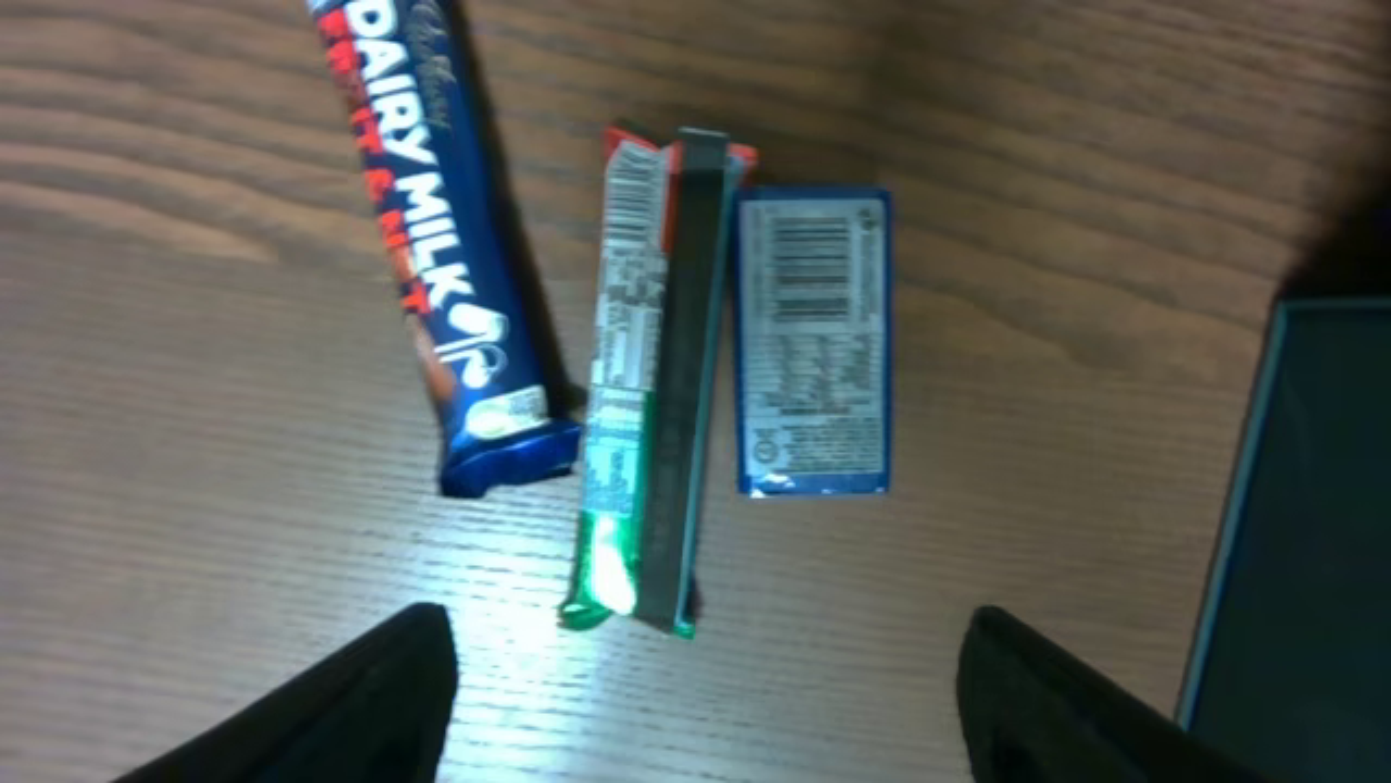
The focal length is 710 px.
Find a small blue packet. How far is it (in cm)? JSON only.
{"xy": [813, 231], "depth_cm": 17.2}
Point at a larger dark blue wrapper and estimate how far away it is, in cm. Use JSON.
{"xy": [394, 55], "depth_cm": 16.5}
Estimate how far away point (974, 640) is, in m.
0.090
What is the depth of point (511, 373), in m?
0.177
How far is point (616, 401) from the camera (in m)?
0.178
